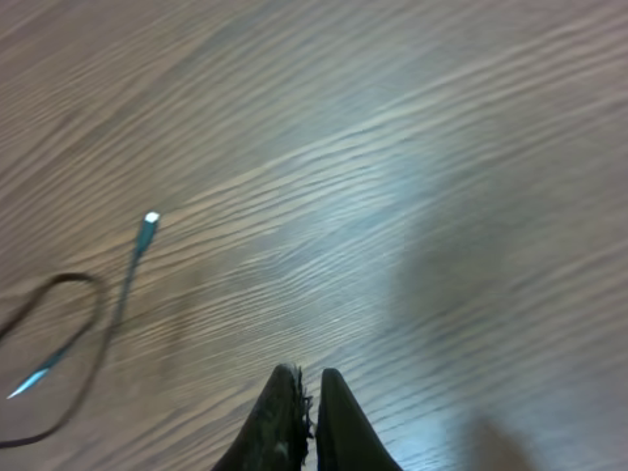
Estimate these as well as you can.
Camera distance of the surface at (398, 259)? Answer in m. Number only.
0.334
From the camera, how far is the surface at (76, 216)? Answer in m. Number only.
0.386
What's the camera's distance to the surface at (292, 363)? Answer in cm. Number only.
35.5
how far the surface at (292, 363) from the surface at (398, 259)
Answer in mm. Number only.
123
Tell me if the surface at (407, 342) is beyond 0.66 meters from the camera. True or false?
false
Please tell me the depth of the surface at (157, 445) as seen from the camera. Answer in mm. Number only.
382
